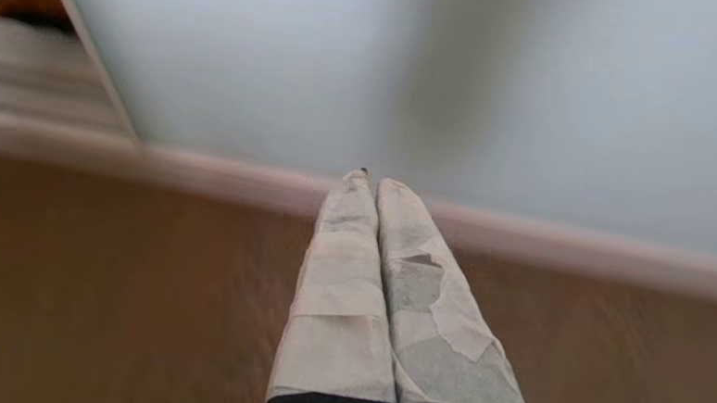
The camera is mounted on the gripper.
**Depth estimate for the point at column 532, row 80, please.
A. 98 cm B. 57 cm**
B

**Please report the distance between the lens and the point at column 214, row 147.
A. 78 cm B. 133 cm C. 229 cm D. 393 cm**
A

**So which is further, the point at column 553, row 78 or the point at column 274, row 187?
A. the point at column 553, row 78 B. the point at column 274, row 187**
B

